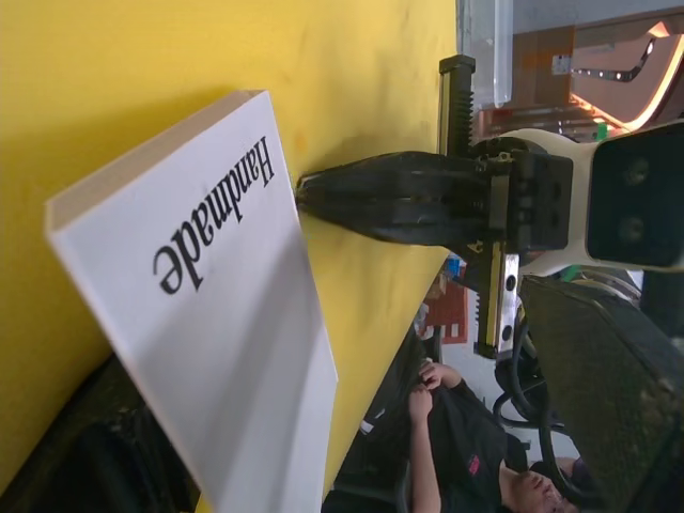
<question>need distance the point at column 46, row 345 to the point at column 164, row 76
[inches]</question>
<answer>About 1.9 inches</answer>
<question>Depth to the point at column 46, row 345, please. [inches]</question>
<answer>About 2.4 inches</answer>
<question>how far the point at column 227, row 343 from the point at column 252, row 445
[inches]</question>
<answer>About 0.8 inches</answer>
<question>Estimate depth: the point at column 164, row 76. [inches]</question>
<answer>About 3.0 inches</answer>
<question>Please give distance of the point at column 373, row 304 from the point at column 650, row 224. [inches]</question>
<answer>About 4.7 inches</answer>
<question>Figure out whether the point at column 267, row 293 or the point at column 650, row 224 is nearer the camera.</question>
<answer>The point at column 267, row 293</answer>
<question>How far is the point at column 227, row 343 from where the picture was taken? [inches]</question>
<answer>About 2.7 inches</answer>
